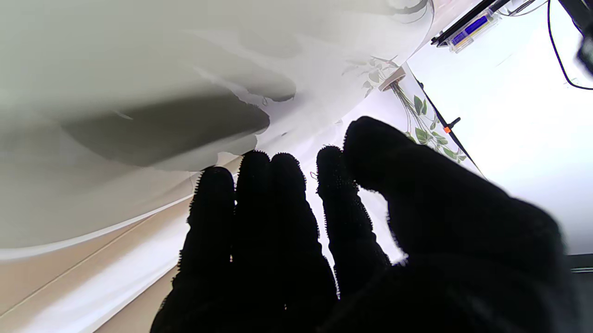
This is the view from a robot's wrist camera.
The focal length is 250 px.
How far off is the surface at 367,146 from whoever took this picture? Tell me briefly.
3.1in from the camera.

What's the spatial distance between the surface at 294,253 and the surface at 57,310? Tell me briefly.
15.4in or so.

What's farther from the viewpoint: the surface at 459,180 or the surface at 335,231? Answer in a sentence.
The surface at 335,231 lies farther out.

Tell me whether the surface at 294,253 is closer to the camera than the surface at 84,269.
Yes.

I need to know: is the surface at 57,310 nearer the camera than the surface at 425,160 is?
No.

